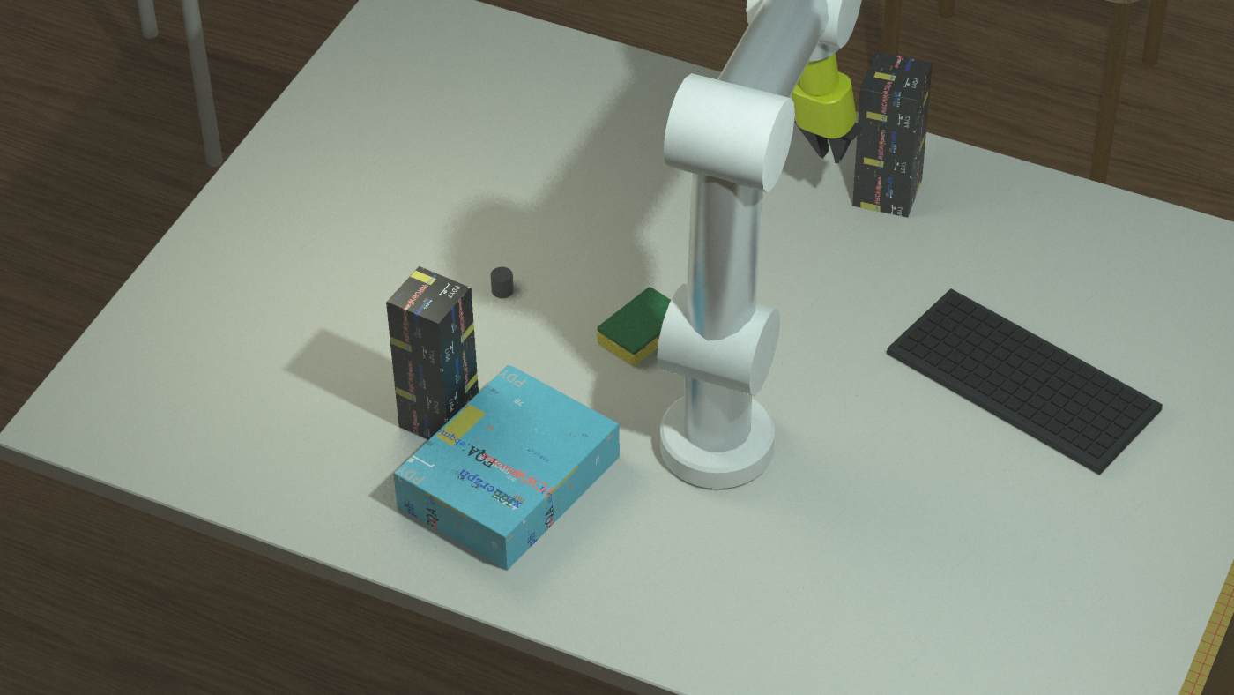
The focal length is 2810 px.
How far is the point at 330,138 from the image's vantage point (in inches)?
142.66

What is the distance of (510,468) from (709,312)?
11.81 inches

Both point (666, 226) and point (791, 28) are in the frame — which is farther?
point (666, 226)

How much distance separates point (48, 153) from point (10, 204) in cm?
13.9

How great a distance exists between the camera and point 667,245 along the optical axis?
347.7 centimetres

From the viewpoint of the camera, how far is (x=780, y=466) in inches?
126.89

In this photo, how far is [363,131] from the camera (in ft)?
11.913

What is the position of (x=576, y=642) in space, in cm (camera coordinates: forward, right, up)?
(305.0, -4.5, -32.0)

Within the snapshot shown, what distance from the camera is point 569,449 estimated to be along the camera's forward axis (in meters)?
3.168

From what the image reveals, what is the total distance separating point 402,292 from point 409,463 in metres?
0.193

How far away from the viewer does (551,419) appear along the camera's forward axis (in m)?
3.200

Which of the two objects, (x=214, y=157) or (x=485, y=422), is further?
(x=214, y=157)

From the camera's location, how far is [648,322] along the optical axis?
3.348 metres

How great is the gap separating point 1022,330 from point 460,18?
92.3 cm

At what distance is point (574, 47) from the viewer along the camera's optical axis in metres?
3.743

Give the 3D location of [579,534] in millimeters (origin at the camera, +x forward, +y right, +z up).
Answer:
(3156, -42, -211)

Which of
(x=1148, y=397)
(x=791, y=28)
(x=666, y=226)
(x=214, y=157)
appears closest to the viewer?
(x=791, y=28)

